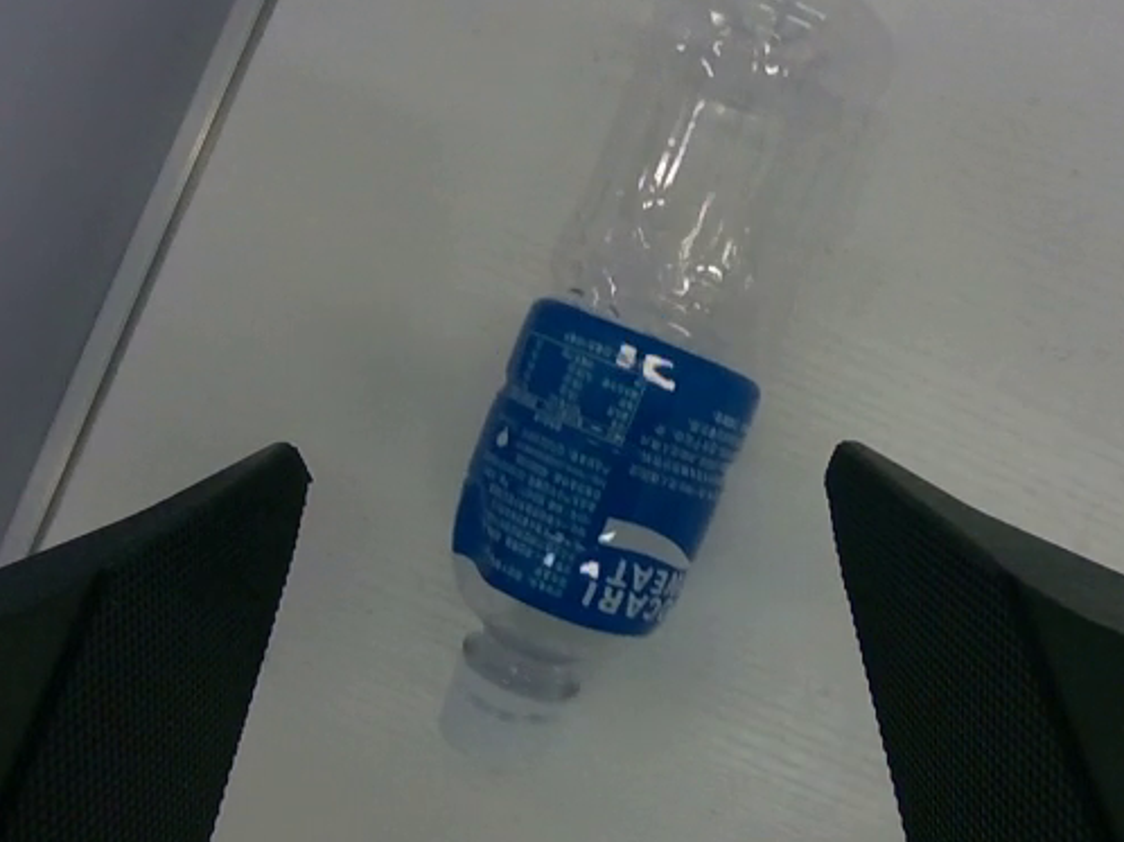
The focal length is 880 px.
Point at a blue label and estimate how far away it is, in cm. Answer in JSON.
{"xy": [612, 434], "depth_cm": 19.8}
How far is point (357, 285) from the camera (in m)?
0.270
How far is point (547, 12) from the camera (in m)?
0.270
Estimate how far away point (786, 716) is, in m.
0.250
